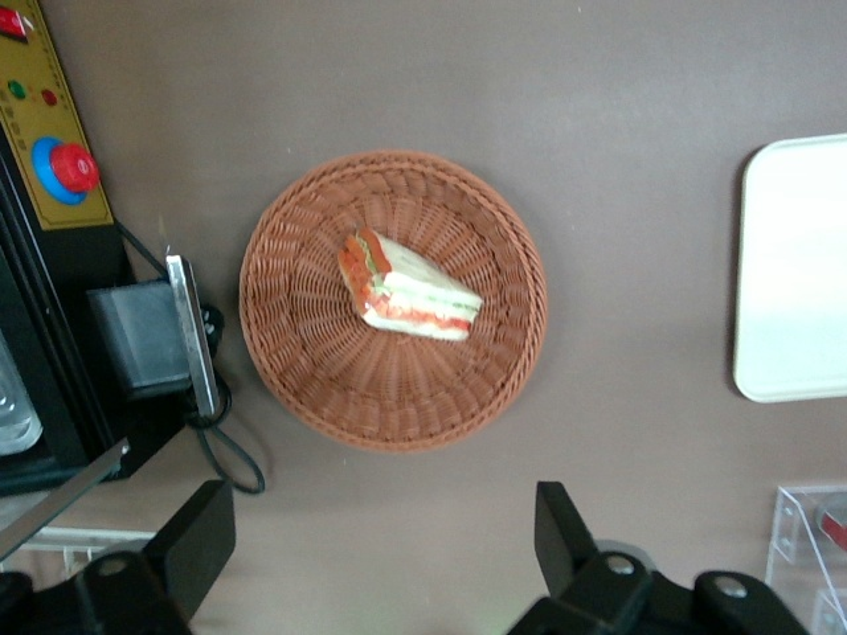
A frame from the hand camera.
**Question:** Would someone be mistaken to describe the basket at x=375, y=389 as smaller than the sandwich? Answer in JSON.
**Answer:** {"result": "yes"}

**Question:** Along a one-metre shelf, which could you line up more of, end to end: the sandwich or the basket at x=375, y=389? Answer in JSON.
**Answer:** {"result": "the sandwich"}

